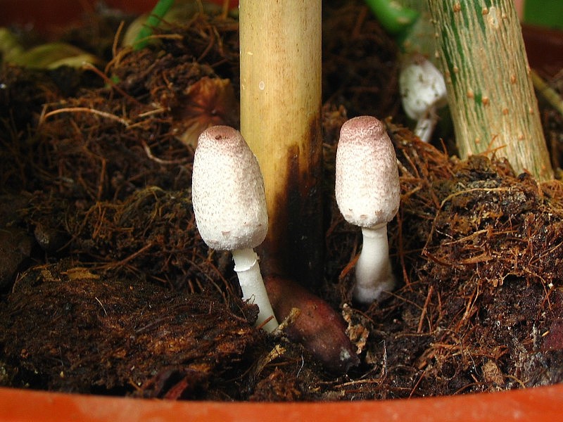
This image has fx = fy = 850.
Which of these is closer to the viewer: pixel 135,122 or pixel 257,349?
Answer:
It looks like pixel 257,349 is nearer.
Determine whether the white stem located at 254,285 is located at a distance greater than 10 centimetres from the camera. Yes or no?
Answer:
yes
How far is the white stem located at 254,285 located from the white mushroom located at 232,207? Measure in cm.
Answer:
My estimate is 2.9 centimetres.
Depth reading at the white mushroom located at 232,207? Measure in cm.
Answer:
20.3 centimetres from the camera.
Is the distance from the camera to pixel 412,52 smaller than the distance from the camera to pixel 260,59? Yes or no?
Answer:
no
